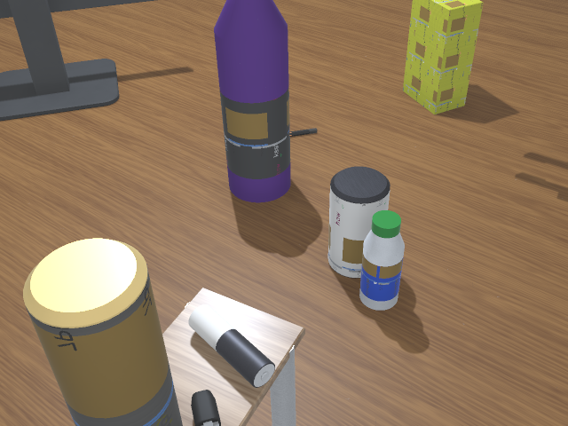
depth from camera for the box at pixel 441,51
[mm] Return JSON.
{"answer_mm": 968}

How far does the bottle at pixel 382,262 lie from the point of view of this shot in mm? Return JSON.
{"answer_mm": 666}

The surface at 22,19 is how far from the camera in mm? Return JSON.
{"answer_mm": 1012}

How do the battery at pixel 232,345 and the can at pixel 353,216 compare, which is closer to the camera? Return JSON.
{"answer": "battery"}

